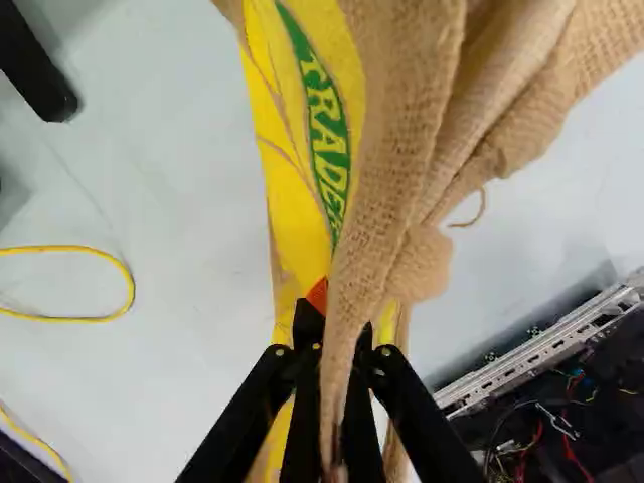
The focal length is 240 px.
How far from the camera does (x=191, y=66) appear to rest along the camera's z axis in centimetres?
36.5

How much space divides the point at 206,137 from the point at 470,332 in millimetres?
636

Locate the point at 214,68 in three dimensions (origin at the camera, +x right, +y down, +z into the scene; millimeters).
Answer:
(-179, -280, 365)

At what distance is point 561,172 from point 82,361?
1134mm

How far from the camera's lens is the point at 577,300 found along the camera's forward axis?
47.6 cm

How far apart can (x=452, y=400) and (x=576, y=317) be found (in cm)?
28.9

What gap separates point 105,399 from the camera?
25.70 inches

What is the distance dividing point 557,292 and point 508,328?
0.12 meters

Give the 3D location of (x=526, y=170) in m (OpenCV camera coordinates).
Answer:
(0.326, -0.134, 0.397)

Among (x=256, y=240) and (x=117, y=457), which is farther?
(x=117, y=457)

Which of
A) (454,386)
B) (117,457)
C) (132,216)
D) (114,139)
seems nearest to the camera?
(114,139)

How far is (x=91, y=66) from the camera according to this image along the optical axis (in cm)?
36.7

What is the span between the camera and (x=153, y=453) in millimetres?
727

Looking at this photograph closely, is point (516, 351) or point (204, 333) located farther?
point (204, 333)

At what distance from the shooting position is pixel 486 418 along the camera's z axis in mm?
472

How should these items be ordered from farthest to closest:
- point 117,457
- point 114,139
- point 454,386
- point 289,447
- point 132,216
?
point 117,457, point 454,386, point 132,216, point 114,139, point 289,447

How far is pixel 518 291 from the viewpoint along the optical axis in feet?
1.56

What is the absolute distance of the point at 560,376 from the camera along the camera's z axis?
0.44 meters

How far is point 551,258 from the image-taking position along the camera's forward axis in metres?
0.45

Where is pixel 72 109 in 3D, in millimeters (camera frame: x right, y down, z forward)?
(-433, -238, 385)

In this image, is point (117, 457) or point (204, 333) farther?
point (117, 457)

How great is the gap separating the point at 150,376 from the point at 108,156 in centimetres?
53.2

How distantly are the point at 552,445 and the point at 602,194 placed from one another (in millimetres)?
451
